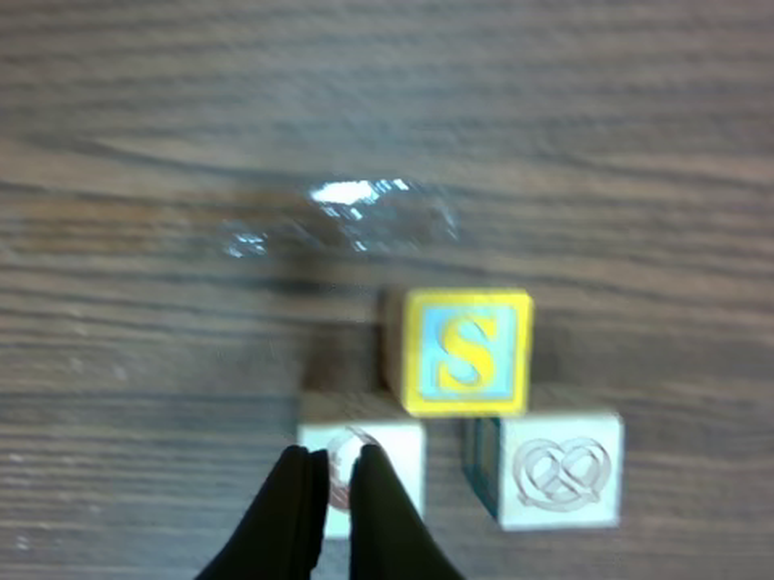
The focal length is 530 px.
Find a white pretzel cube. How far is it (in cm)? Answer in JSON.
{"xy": [542, 458], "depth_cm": 12.9}
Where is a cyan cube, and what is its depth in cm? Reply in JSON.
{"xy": [457, 340], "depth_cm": 12.5}
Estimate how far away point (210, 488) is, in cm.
15.8
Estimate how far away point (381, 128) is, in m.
0.150
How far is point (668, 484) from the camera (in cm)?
16.3
